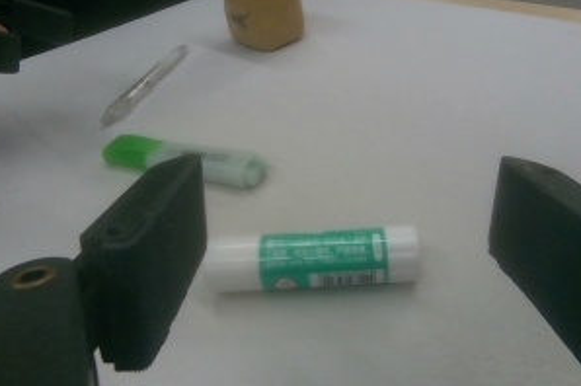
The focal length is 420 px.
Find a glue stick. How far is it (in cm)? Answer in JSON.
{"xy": [357, 256], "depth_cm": 18.7}
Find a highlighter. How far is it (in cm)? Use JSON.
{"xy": [232, 166], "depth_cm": 26.3}
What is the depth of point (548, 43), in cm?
37.9
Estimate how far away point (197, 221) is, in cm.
9.9
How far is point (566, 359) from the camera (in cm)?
16.6
